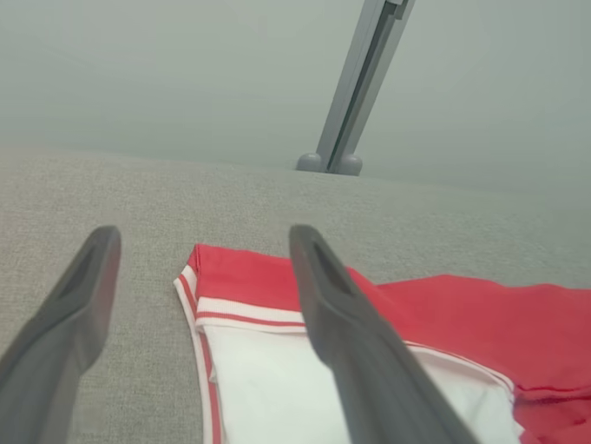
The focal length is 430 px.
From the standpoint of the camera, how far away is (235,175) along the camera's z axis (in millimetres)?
387

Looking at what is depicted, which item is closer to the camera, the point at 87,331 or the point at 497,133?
the point at 87,331

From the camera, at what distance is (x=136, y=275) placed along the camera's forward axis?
0.251m

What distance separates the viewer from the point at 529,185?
0.854 metres

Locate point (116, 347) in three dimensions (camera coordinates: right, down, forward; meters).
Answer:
(-0.092, 0.065, 0.209)

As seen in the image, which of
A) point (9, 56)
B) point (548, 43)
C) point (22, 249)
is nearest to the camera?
point (22, 249)

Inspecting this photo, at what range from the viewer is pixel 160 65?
0.596 meters

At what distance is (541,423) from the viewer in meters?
0.231

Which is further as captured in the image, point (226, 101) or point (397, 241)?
point (226, 101)

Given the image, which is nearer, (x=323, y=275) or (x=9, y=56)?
(x=323, y=275)

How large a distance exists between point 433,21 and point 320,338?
66.6cm

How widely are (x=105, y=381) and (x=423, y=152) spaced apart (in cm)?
68.9

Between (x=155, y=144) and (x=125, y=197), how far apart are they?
382mm

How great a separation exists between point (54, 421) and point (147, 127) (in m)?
0.647

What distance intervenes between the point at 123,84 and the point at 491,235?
51.4 centimetres

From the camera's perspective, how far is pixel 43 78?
569 mm

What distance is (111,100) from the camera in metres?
0.611

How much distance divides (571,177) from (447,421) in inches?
36.61

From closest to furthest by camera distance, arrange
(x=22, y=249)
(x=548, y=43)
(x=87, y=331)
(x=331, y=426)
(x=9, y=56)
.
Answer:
(x=87, y=331) < (x=331, y=426) < (x=22, y=249) < (x=9, y=56) < (x=548, y=43)

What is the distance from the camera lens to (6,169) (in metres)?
0.314

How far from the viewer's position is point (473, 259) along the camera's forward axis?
14.06 inches

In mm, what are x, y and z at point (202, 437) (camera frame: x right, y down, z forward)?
(-41, 97, 188)

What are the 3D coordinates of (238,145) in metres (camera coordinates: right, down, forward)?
(-0.094, -0.127, 0.701)
